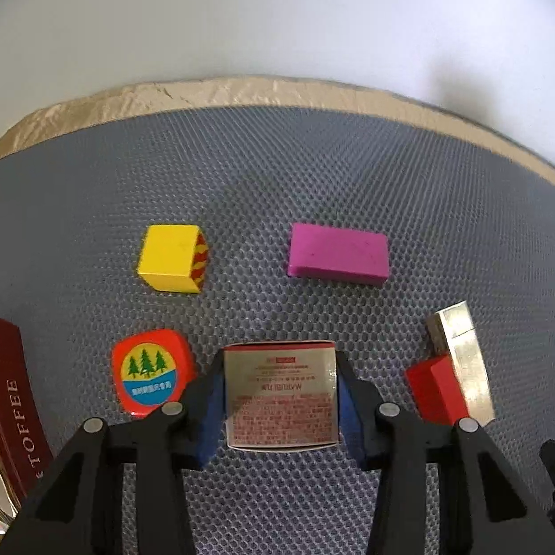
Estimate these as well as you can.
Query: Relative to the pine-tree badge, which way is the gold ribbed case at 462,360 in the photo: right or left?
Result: right
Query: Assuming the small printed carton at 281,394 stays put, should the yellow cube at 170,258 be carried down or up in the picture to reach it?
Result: down
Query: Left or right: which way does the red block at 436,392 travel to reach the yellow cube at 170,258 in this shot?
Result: left
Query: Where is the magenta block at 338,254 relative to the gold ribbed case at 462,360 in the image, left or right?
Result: left
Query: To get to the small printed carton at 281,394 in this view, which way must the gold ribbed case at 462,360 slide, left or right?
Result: left
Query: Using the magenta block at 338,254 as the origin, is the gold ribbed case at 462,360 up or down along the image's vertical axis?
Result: down
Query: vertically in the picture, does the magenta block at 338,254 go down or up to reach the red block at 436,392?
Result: down
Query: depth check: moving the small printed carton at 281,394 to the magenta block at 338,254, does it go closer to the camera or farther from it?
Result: farther
